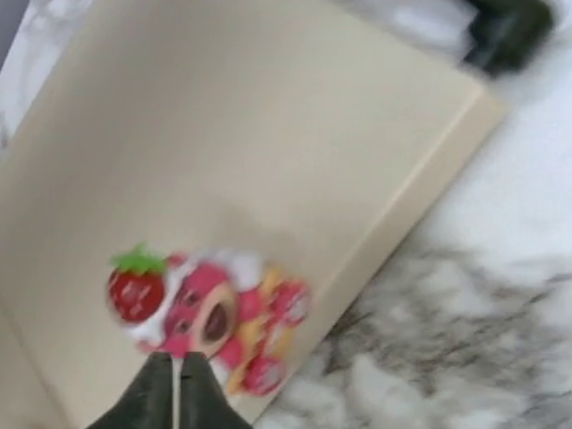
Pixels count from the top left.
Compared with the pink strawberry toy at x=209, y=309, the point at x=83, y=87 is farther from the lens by 5.8 inches.
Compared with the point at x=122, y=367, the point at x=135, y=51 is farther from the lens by 2.2 inches.
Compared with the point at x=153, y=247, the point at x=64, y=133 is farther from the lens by 2.4 inches.
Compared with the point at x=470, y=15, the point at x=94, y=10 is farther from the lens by 3.8 inches.
